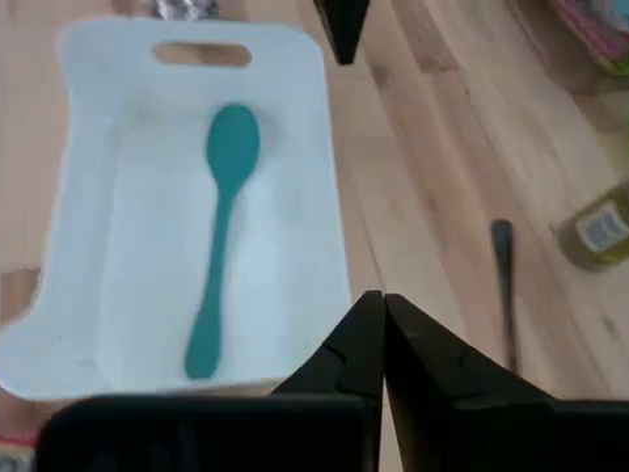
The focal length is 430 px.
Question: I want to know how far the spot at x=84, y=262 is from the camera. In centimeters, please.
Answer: Its depth is about 26.1 cm.

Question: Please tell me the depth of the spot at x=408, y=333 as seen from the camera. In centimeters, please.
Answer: About 7.7 cm from the camera.

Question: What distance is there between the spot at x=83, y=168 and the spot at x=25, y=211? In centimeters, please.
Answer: Estimated: 4.4 cm.

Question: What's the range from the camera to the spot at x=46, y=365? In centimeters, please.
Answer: The camera is 23.6 cm from the spot at x=46, y=365.

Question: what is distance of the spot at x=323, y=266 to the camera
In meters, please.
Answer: The spot at x=323, y=266 sits about 0.274 m away.

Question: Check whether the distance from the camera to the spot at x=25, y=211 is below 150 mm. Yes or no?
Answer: No.

